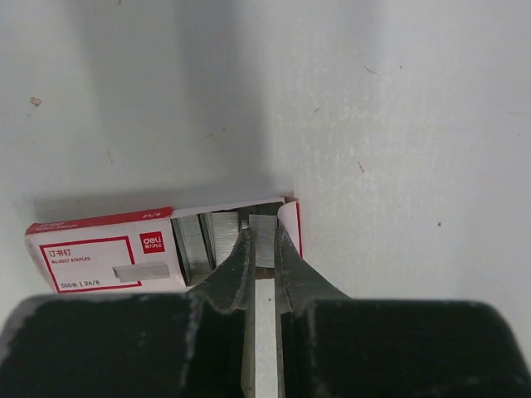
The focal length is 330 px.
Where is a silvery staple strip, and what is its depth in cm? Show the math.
Position in the image: (144, 271)
Edges: (114, 274), (169, 269)
Apparent size = √((169 - 114)² + (274 - 269)²) = 55 px
Physical size ≈ 2.7 cm
Depth = focal length · physical size / apparent size = 330 · 2.7 / 55 = 16.2 cm
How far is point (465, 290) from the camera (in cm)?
17.3
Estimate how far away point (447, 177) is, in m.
0.149
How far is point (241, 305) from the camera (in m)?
0.068
